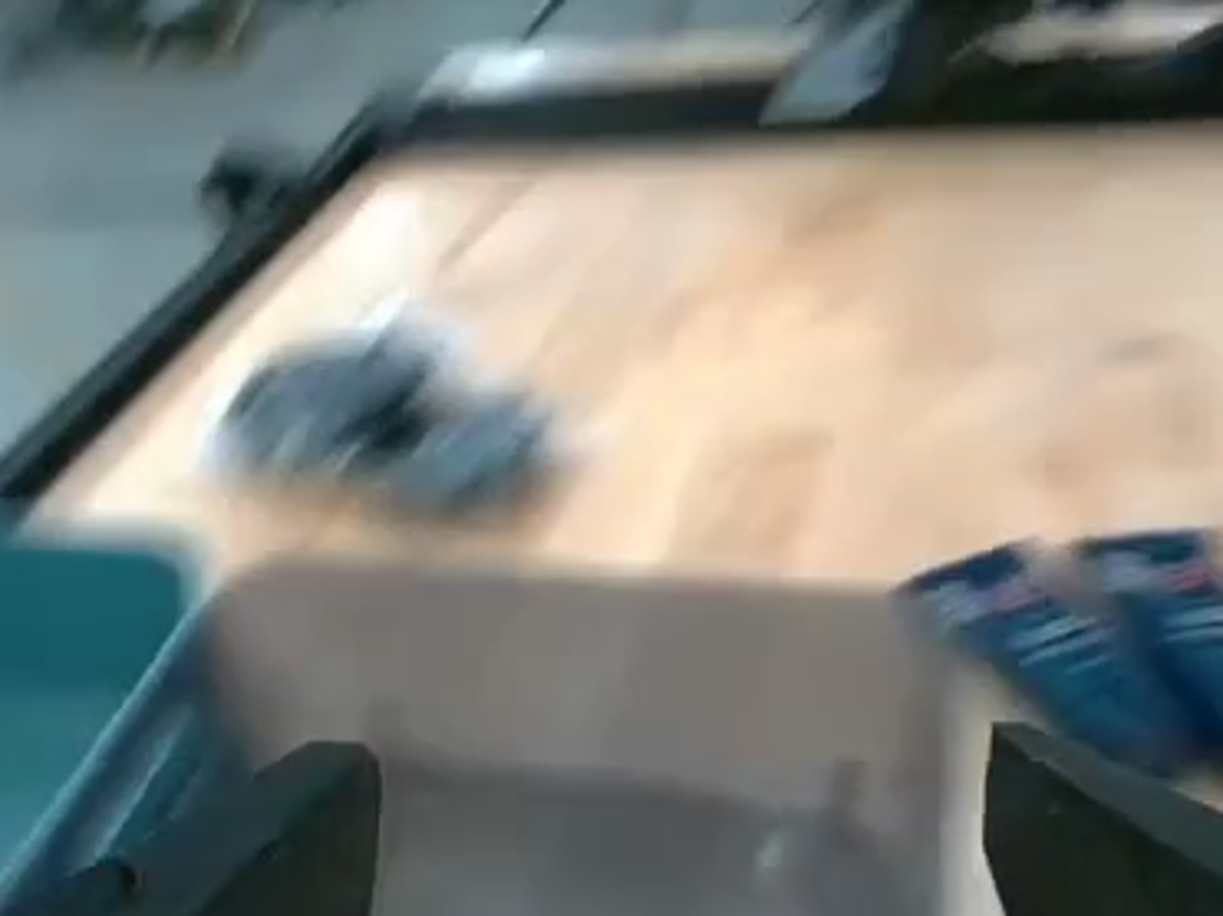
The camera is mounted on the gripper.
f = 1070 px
[request] Set the gripper width for the dark blue packet at pixel (984,601): how wide is it? Roughly is fine. Use a full sentence.
[reply] Width-wise, the dark blue packet at pixel (984,601) comes in at 3 cm.
[request] Where along the depth axis is the dark blue packet at pixel (984,601), counting from the camera? Roughly is fine. Use a full sentence.
[reply] The dark blue packet at pixel (984,601) sits 34 cm from the camera.
